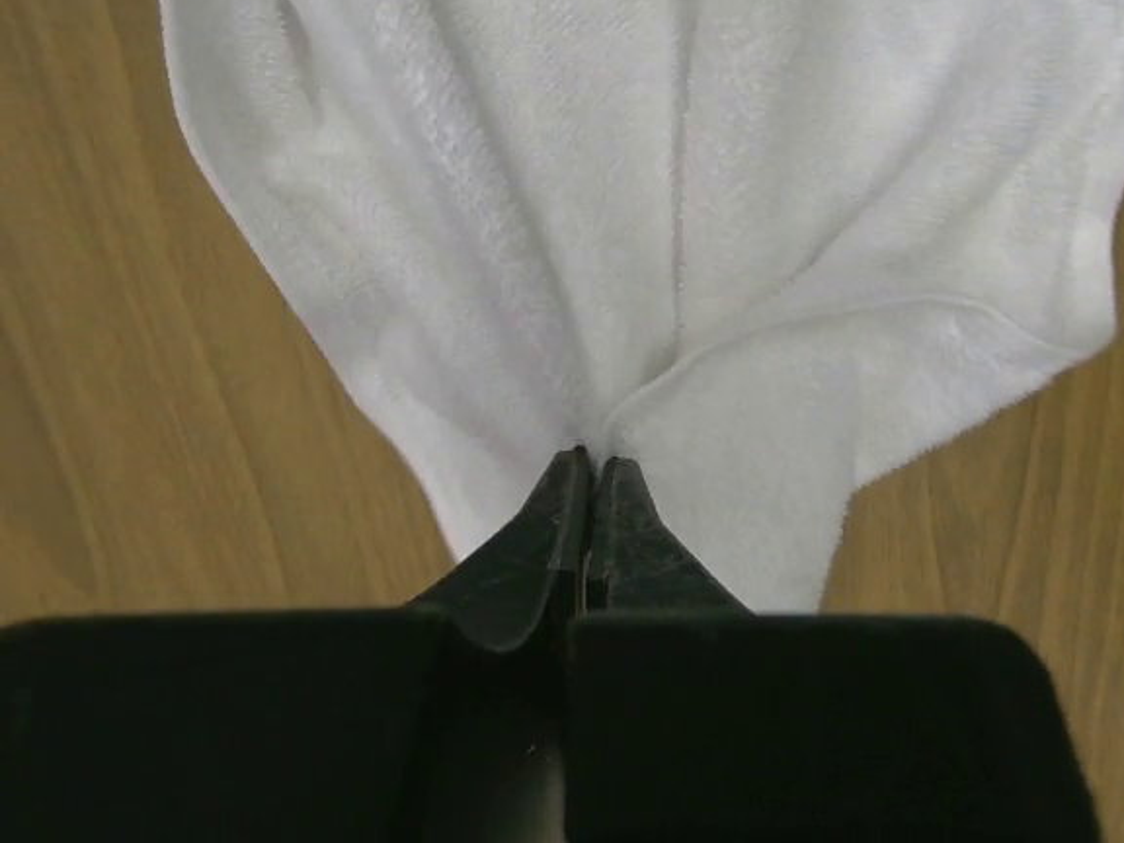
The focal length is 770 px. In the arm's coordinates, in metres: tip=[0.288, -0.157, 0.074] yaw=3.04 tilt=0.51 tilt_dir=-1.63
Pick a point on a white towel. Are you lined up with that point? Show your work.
White towel: at (730, 198)
Spot straight below the gripper: (608, 396)
Error right in the image ≈ 0.030 m
Error up in the image ≈ 0.044 m
Image right, in the arm's axes = (cos(yaw), sin(yaw)) = (cos(3.04), sin(3.04)) = (-0.995, 0.101)
Image up, in the arm's axes = (-sin(yaw), cos(yaw)) = (-0.101, -0.995)
Move = error right · image right + error up · image up = 0.030 · (-0.995, 0.101) + 0.044 · (-0.101, -0.995) = (-0.034, -0.041) m
Target = tip + move = (0.288, -0.157) + (-0.034, -0.041) = (0.254, -0.198) m
Length of the move = √((-0.034)² + (-0.041)²) = 0.053 m
Lined up (within 0.02 m)? 0.053 ≥ 0.02, so no
